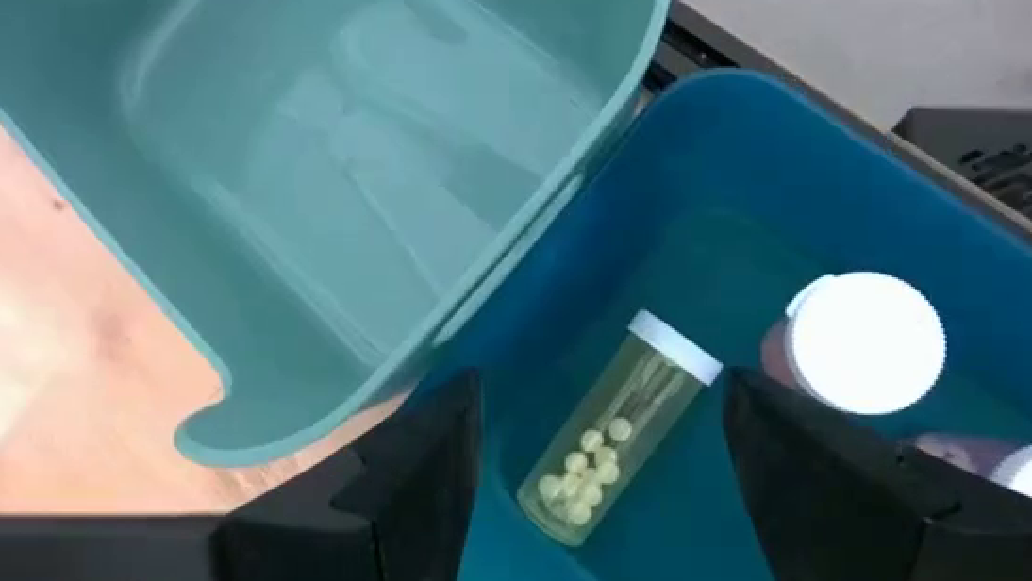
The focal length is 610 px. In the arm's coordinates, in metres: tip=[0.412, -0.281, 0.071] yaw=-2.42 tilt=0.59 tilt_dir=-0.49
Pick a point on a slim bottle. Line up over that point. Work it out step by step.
Slim bottle: at (659, 370)
Where the gripper would land: (628, 394)
Error right in the image ≈ 0.008 m
Error up in the image ≈ 0.006 m
Image right, in the arm's axes = (cos(yaw), sin(yaw)) = (cos(-2.42), sin(-2.42)) = (-0.751, -0.661)
Image up, in the arm's axes = (-sin(yaw), cos(yaw)) = (0.661, -0.751)
Move = error right · image right + error up · image up = 0.008 · (-0.751, -0.661) + 0.006 · (0.661, -0.751) = (-0.002, -0.010) m
Target = tip + move = (0.412, -0.281) + (-0.002, -0.010) = (0.410, -0.291) m
Distance to move = √((-0.002)² + (-0.010)²) = 0.010 m
Already lined up (within 0.02 m)? 0.010 < 0.02, so yes
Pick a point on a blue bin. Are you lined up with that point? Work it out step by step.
Blue bin: at (742, 199)
Where the gripper would land: (628, 394)
Error right in the image ≈ 0.032 m
Error up in the image ≈ 0.054 m
Image right, in the arm's axes = (cos(yaw), sin(yaw)) = (cos(-2.42), sin(-2.42)) = (-0.751, -0.661)
Image up, in the arm's axes = (-sin(yaw), cos(yaw)) = (0.661, -0.751)
Move = error right · image right + error up · image up = 0.032 · (-0.751, -0.661) + 0.054 · (0.661, -0.751) = (0.012, -0.062) m
Target = tip + move = (0.412, -0.281) + (0.012, -0.062) = (0.424, -0.343) m
Distance to move = √(0.012² + (-0.062)²) = 0.063 m
Lined up (within 0.02 m)? 0.063 ≥ 0.02, so no
